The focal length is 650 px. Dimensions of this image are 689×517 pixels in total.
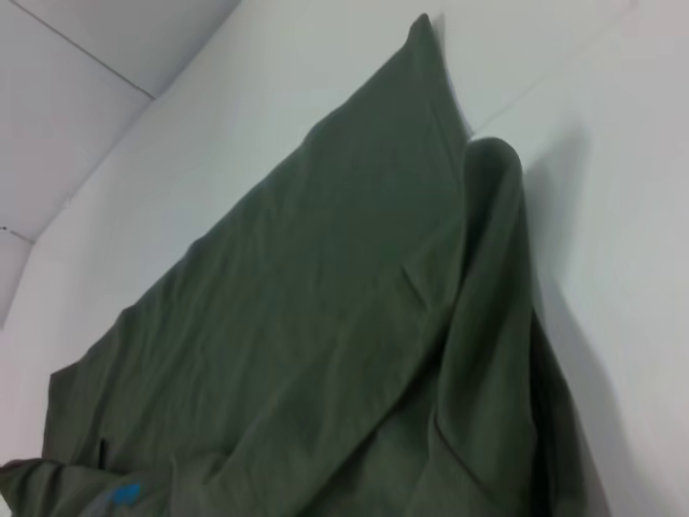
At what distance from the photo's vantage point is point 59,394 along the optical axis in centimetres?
67.9

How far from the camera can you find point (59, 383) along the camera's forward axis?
691 mm

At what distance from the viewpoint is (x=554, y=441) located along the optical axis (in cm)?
23.6

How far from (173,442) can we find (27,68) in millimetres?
733

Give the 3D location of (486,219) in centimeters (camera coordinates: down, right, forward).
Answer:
(-1.9, 6.1, 29.2)

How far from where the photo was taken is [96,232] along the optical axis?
2.981 ft

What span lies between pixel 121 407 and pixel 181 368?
0.086 metres

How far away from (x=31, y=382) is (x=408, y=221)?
2.057ft

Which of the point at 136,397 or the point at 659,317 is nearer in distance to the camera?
the point at 659,317

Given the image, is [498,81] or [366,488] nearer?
[366,488]

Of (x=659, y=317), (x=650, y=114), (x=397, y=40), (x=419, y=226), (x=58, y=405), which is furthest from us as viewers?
(x=58, y=405)

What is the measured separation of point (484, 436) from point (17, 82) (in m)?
0.961

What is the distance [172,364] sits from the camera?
0.516 metres

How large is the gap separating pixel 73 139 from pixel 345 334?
2.795 ft

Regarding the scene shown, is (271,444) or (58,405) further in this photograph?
(58,405)

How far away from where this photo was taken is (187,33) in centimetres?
93.1

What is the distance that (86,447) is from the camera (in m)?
0.561

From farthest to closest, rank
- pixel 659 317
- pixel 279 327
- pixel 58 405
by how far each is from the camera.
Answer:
pixel 58 405, pixel 279 327, pixel 659 317

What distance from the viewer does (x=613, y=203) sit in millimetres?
270

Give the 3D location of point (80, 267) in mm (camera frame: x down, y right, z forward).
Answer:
(7, -362, 879)

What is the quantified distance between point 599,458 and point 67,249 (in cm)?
92.3

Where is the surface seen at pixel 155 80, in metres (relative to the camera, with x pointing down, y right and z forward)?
(-0.271, -0.291, 0.980)

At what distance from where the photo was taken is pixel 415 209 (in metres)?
0.370
